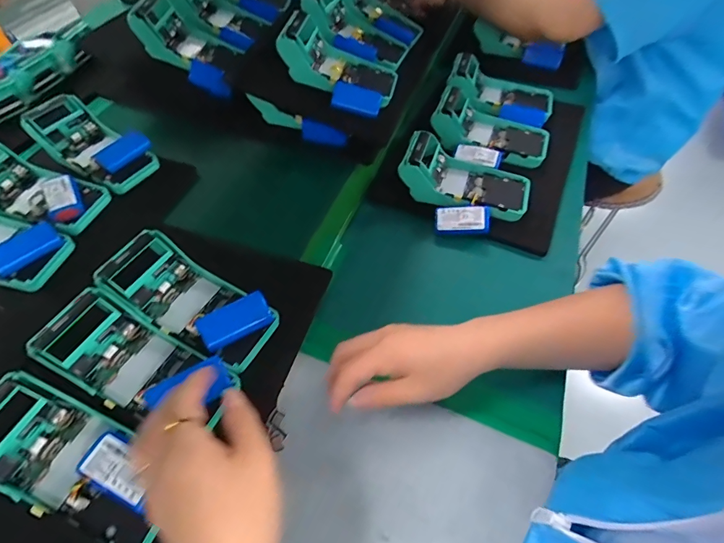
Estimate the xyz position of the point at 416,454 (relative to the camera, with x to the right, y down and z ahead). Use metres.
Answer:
(0.050, 0.170, 0.368)

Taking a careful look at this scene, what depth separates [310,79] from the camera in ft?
1.855

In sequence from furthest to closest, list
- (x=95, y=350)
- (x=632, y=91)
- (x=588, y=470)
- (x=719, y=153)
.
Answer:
1. (x=719, y=153)
2. (x=632, y=91)
3. (x=95, y=350)
4. (x=588, y=470)

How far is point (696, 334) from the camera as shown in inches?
11.71

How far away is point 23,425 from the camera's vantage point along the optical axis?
1.037 feet

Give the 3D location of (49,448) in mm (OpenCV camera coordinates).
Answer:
(-267, 151, 338)

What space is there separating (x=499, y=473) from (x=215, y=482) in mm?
250

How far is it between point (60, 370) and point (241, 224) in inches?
12.04

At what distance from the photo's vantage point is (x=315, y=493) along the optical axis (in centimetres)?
34.1

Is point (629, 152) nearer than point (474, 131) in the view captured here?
No

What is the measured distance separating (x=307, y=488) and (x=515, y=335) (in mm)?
224

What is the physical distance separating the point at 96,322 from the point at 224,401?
19.7cm

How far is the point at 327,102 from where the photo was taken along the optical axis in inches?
22.06

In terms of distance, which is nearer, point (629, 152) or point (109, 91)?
point (109, 91)

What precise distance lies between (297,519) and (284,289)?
23.8 cm

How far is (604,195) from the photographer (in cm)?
96.3

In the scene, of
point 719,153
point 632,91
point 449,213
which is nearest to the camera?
point 449,213

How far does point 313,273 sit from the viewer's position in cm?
46.4

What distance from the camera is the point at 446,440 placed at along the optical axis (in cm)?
37.5

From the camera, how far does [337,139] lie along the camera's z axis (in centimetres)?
56.9

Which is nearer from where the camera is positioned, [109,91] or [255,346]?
[255,346]

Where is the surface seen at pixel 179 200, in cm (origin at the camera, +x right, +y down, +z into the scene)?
(-26.0, -10.2, 56.5)

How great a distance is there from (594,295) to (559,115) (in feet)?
1.353
